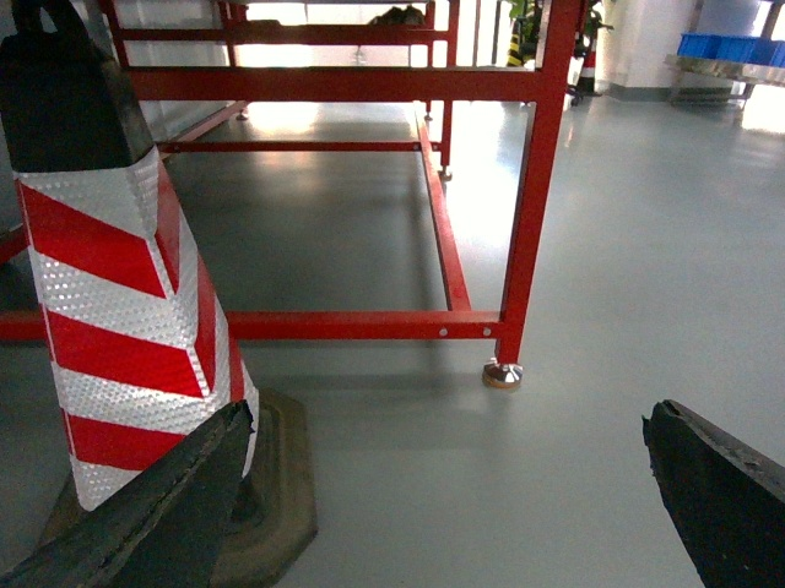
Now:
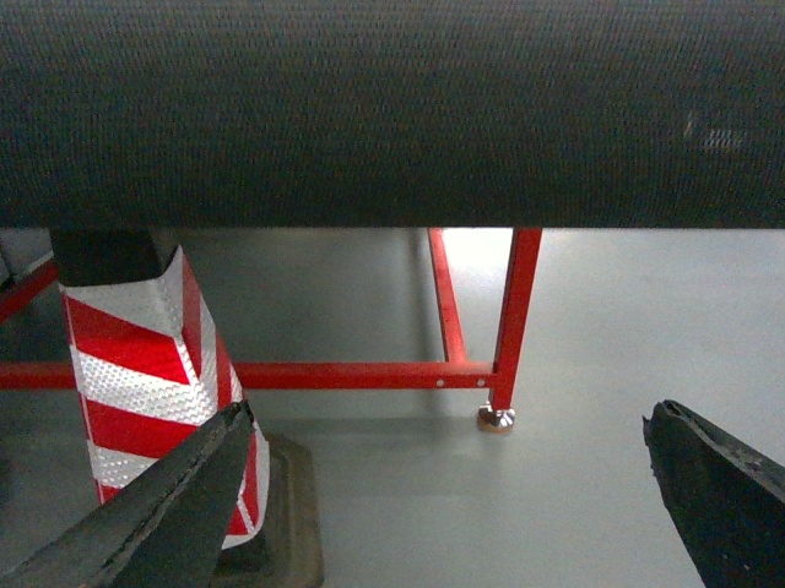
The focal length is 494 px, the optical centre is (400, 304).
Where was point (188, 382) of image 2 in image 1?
[163, 295]
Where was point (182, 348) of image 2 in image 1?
[156, 254]
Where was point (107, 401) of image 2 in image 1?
[71, 314]
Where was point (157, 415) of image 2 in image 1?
[129, 332]
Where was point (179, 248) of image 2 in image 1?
[155, 147]
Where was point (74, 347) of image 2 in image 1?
[32, 248]
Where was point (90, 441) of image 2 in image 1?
[54, 363]
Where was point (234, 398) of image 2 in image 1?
[219, 334]
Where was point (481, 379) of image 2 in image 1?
[487, 328]
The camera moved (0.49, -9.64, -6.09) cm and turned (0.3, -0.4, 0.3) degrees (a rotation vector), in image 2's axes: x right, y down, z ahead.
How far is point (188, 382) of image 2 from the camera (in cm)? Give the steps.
Same point in image 1: (163, 295)
Lens distortion: small
With the camera's turn undone = (163, 295) rotated by (-0.3, 0.4, -0.3) degrees = (167, 299)
Shift in y = 299 − 382 = -83 px
Pixels from centre = 299 − 304 = -5 px
Depth = (focal length × move down − pixels from centre × move ahead) ÷ shift = (494 × (-9.64) − (-5) × (-6.09)) ÷ (-83) = (-4762.16 − 30.45) ÷ (-83) = -4792.61 ÷ (-83) = 57.7 cm
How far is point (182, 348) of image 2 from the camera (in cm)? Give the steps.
Same point in image 1: (156, 254)
Lens distortion: small
With the camera's turn undone = (156, 254) rotated by (-0.3, 0.4, -0.3) degrees = (160, 258)
Shift in y = 258 − 348 = -90 px
Pixels from centre = 258 − 304 = -46 px
Depth = (focal length × move down − pixels from centre × move ahead) ÷ shift = (494 × (-9.64) − (-46) × (-6.09)) ÷ (-90) = (-4762.16 − 280.14) ÷ (-90) = -5042.3 ÷ (-90) = 56.0 cm
